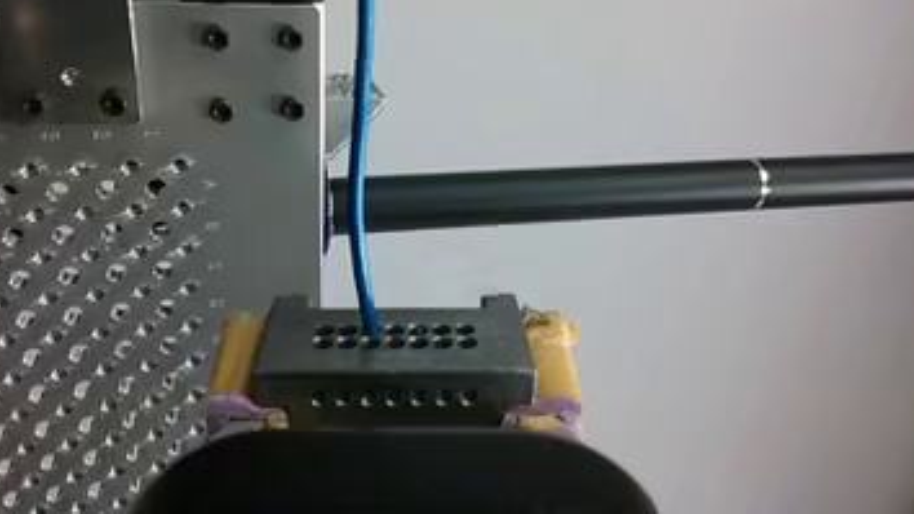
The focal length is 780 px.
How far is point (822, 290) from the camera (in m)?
1.230
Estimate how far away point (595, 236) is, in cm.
108.1
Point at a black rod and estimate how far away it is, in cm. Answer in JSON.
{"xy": [530, 197], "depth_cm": 39.6}
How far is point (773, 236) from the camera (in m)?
1.166
